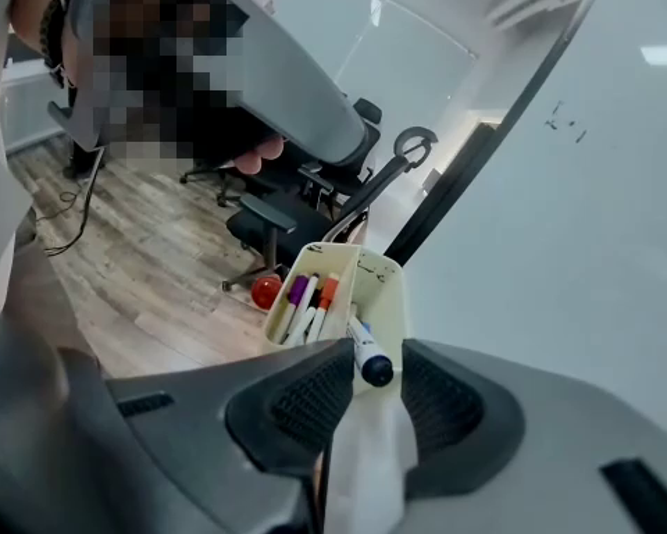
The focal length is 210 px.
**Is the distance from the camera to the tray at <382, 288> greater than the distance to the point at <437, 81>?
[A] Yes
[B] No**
B

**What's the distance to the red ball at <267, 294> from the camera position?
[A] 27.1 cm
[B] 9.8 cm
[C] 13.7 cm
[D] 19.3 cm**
D

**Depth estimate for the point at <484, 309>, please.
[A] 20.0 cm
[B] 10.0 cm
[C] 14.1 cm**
B

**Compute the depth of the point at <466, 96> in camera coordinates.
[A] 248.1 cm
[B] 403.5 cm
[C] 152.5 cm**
C

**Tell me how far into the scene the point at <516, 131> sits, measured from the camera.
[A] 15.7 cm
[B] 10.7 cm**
B

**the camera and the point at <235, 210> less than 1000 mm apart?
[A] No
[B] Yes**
A

